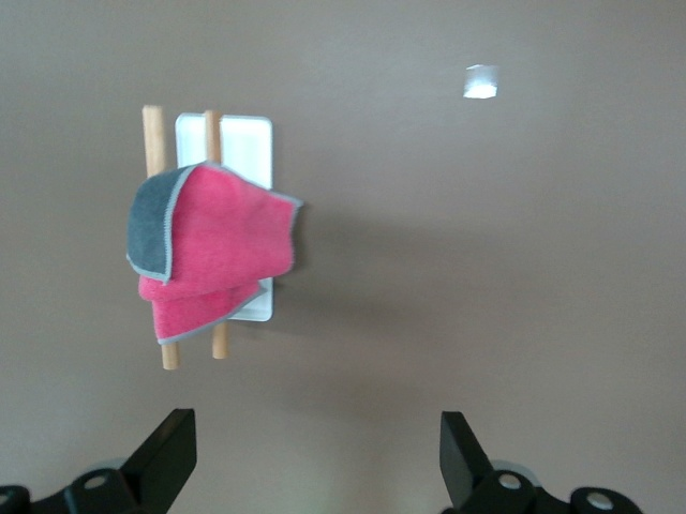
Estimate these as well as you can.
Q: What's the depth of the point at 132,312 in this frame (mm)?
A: 529
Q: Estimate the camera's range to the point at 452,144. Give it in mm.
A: 450
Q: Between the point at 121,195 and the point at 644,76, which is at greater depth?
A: point at 121,195
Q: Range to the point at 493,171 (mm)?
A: 455
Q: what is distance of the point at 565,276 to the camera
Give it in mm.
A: 483
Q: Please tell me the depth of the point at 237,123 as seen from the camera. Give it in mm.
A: 452
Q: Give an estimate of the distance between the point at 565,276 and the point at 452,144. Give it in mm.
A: 205
